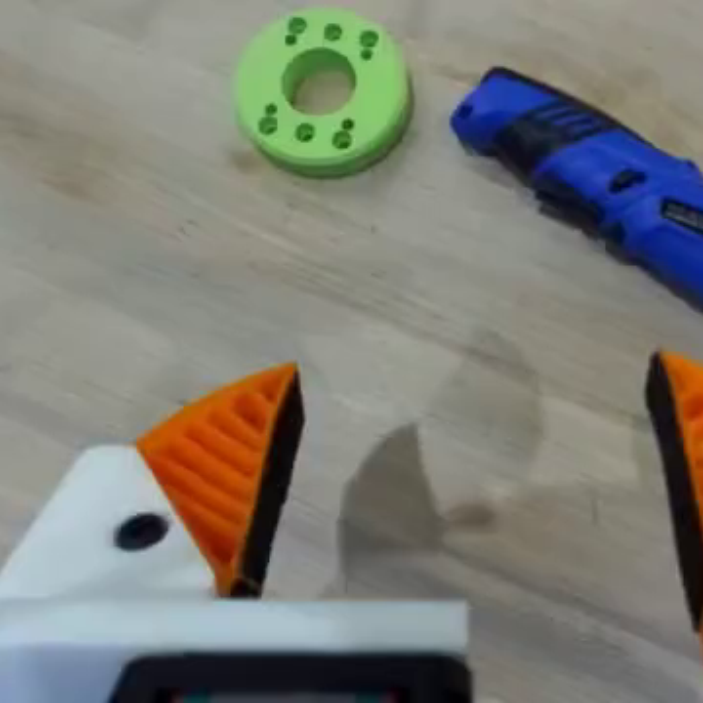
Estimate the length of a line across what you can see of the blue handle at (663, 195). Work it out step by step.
True size ≈ 5.2 cm
Edges: (625, 254), (687, 161)
Apparent size = √((687 − 625)² + (254 − 161)²) = 112 px
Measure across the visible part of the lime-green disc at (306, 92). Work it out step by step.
True size ≈ 8.8 cm
Edges: (235, 92), (409, 92)
Apparent size = 409 − 235 = 174 px
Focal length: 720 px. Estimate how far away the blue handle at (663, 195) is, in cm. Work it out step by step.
Depth = focal length × true size ÷ apparent size = 720 × 5.2 ÷ 112 = 33.4 cm
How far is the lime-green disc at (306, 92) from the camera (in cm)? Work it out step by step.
Depth = focal length × true size ÷ apparent size = 720 × 8.8 ÷ 174 = 36.4 cm
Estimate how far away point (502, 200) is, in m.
0.370
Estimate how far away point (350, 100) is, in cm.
36.0
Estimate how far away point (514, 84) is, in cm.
34.4
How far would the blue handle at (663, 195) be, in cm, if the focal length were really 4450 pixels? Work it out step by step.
Depth = focal length × true size ÷ apparent size = 4450 × 5.2 ÷ 112 = 206.6 cm
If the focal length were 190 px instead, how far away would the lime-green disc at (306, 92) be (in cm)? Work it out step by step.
Depth = focal length × true size ÷ apparent size = 190 × 8.8 ÷ 174 = 9.6 cm
